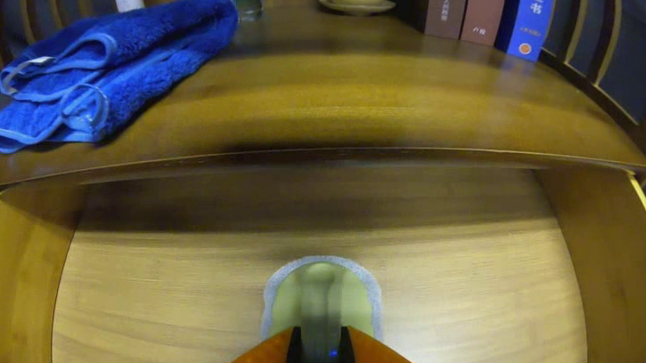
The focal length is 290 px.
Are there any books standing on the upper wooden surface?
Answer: Yes, there are books standing at the right side of it.
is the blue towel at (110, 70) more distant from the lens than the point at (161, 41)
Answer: no
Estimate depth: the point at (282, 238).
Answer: The distance between the camera and the point at (282, 238) comes out to 7.9 inches.
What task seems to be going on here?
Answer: Handling a rounded, fuzzy-edged item on the lower wooden surface
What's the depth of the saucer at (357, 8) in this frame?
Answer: From the lens, the saucer at (357, 8) is about 10.3 inches away.
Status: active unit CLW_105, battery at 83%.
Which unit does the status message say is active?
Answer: The active unit is CLW_105.
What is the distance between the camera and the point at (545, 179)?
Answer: The estimated depth of the point at (545, 179) from the camera is 8.5 inches.
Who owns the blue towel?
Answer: I can't tell from the photo who owns the towel.
